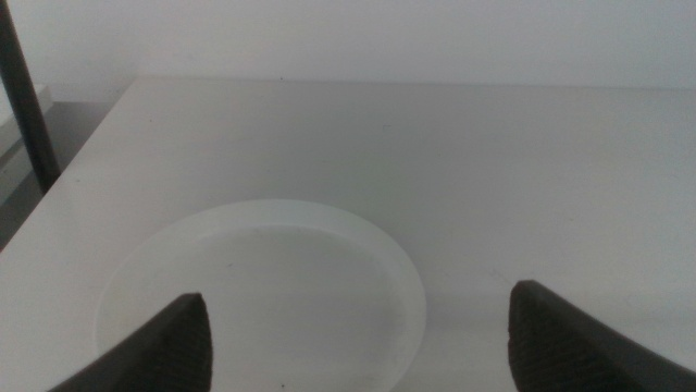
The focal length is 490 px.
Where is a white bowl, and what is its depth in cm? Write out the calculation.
Location: (262, 288)
Edges: (103, 295), (424, 295)
Size in pixels = 424 - 103 = 321 px
Real size ≈ 19.8 cm
Depth = focal length · real size / size in pixels = 490 · 19.8 / 321 = 30.2 cm
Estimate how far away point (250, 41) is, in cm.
59.7
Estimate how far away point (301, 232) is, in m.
0.375
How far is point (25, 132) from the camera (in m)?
0.396
